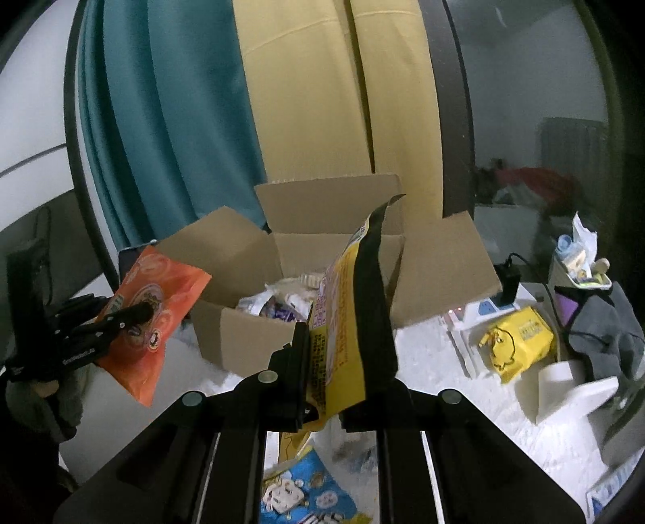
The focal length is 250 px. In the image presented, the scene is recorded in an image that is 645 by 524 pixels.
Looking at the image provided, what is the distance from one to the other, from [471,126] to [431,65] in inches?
6.16

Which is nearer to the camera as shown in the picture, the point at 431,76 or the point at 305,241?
the point at 431,76

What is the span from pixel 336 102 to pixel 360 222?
204 millimetres

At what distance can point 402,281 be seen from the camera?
0.917 feet

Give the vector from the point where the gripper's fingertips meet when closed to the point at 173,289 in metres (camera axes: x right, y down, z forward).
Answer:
(-0.146, -0.011, 0.085)

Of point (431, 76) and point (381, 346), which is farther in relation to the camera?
point (431, 76)

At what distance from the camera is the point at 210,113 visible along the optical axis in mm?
370

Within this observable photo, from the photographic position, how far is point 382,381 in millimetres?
57

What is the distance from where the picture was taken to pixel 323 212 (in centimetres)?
43.0

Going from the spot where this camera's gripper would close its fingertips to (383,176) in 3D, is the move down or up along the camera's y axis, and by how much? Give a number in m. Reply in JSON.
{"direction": "up", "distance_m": 0.166}

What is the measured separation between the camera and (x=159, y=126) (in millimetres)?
393

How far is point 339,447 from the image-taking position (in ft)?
0.694

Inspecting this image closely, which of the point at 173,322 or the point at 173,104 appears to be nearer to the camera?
the point at 173,322

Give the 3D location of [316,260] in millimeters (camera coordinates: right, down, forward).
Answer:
(-7, -5, 493)

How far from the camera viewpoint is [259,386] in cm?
7.3

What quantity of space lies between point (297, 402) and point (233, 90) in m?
0.510

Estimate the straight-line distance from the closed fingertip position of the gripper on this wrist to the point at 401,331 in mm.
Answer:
299

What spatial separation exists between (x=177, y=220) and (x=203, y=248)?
0.603ft

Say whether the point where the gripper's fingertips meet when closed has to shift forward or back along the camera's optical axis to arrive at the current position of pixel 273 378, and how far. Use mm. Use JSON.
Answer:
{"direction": "back", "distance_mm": 52}

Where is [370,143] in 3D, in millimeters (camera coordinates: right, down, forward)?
(75, -178, 333)

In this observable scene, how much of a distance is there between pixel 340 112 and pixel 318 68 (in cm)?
7.6

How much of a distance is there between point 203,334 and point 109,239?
473 mm

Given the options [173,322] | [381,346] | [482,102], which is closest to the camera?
[381,346]

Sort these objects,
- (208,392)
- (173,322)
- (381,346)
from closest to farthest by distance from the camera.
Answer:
(381,346)
(173,322)
(208,392)

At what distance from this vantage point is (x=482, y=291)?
18.4 cm

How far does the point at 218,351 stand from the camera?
0.318 metres

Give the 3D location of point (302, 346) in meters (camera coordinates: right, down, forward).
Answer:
(-0.007, 0.034, 0.097)
